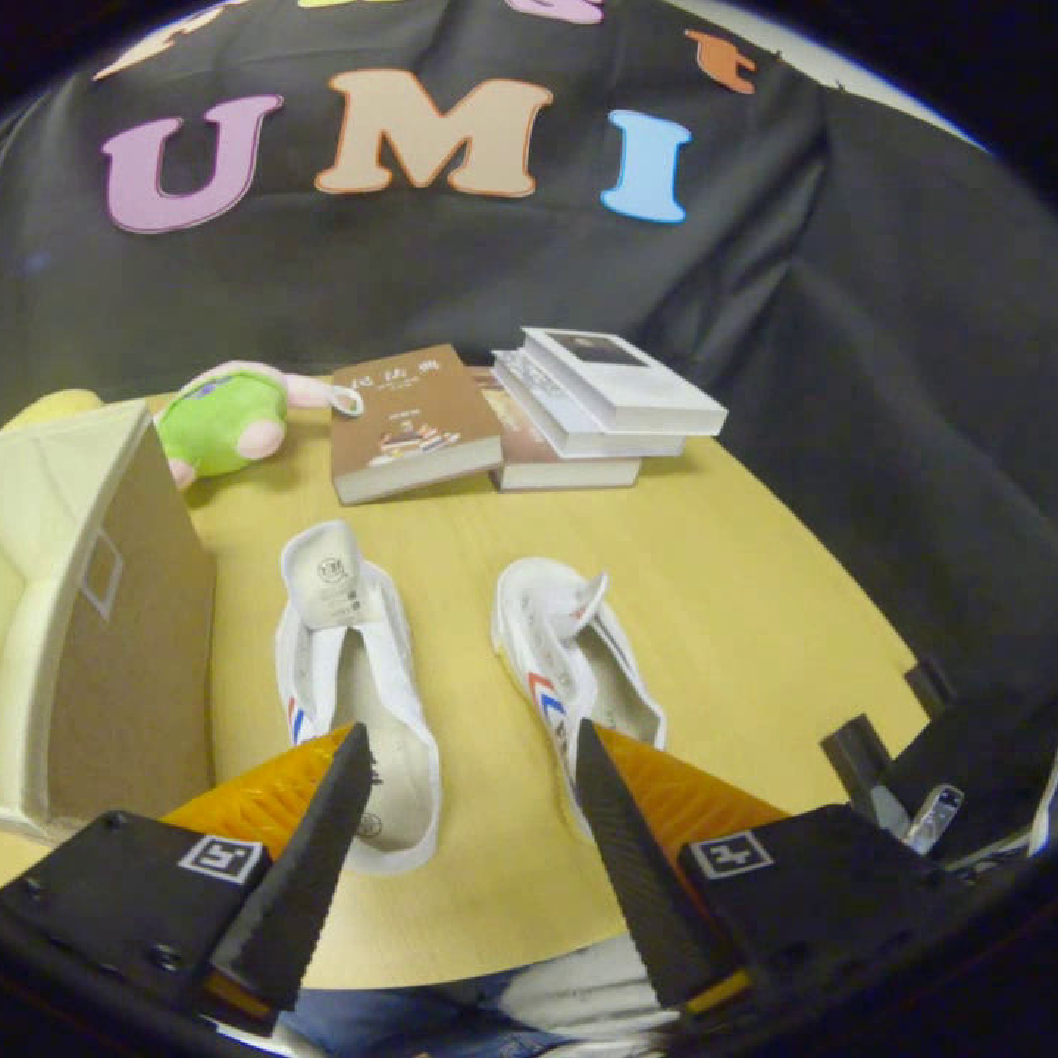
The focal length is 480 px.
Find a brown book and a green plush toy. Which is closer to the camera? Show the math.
Brown book: at (419, 438), depth ≈ 44.9 cm
Green plush toy: at (222, 416), depth ≈ 38.0 cm
Compare the depths: 38.0 < 44.9
Closer to the camera: green plush toy
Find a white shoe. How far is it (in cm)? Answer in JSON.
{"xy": [340, 648], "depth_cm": 25.4}
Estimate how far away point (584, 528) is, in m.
0.470
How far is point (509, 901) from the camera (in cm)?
20.4
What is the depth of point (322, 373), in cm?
78.4
